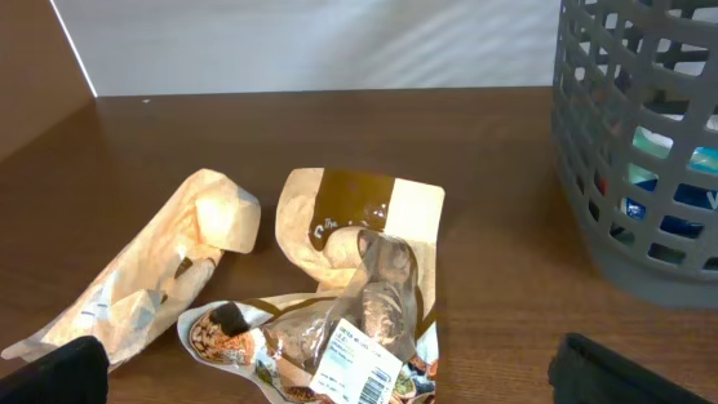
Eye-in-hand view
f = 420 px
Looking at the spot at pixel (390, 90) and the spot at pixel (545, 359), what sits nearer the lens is the spot at pixel (545, 359).
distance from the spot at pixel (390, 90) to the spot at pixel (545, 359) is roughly 0.44 metres
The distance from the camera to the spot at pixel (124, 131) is 0.57 metres.
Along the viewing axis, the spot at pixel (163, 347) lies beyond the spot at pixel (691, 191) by 0.05 metres.
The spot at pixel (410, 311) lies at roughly 0.26 metres from the camera.
